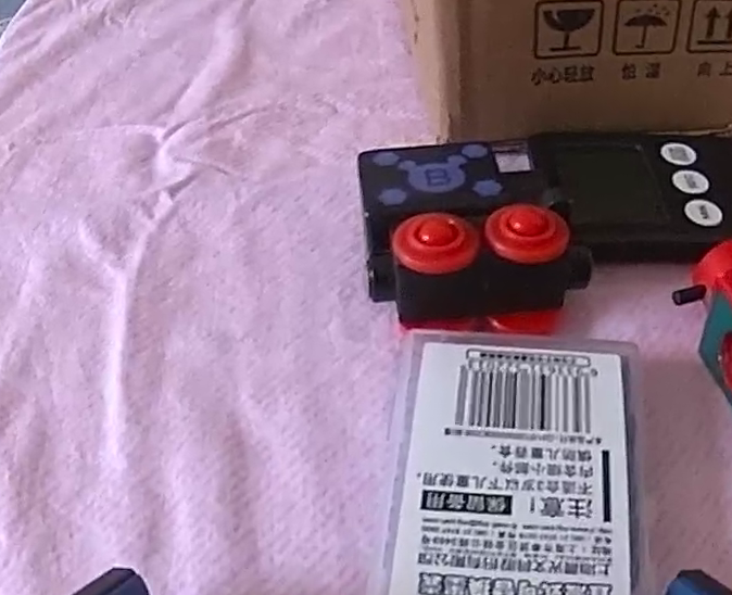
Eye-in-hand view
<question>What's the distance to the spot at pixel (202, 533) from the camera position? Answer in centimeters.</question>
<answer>16.4 centimeters</answer>
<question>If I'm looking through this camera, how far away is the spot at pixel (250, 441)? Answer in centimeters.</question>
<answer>18.0 centimeters</answer>
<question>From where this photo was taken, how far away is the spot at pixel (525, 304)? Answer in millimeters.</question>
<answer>190 millimeters</answer>
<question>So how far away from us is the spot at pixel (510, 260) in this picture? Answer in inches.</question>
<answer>7.0 inches</answer>
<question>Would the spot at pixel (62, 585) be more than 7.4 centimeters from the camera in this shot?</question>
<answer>Yes</answer>
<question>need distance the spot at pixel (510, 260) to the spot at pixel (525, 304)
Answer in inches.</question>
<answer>0.6 inches</answer>
